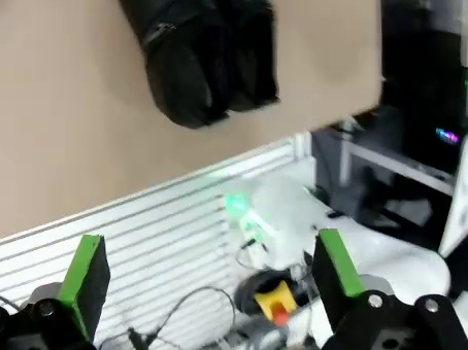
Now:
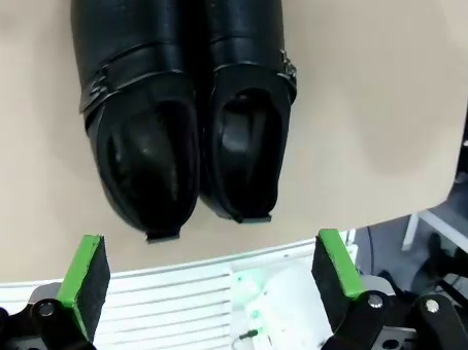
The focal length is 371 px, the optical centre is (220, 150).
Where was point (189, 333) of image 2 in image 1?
[196, 258]
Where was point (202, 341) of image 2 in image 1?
[207, 265]
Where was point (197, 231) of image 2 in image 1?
[208, 140]
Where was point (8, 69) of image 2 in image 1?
[66, 28]
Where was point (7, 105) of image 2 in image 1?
[67, 56]
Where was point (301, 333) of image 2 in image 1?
[291, 226]
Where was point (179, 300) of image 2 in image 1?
[185, 227]
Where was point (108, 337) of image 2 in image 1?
[131, 277]
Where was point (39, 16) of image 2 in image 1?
out of view
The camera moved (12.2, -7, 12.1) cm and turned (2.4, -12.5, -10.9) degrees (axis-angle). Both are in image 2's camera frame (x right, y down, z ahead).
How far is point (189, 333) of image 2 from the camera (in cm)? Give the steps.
In image 1: (196, 258)
Lens distortion: too large to triangulate
Depth by eye ≈ 60.8 cm
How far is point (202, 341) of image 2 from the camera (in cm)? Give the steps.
In image 1: (207, 265)
Lens distortion: too large to triangulate
Depth by eye ≈ 62.6 cm
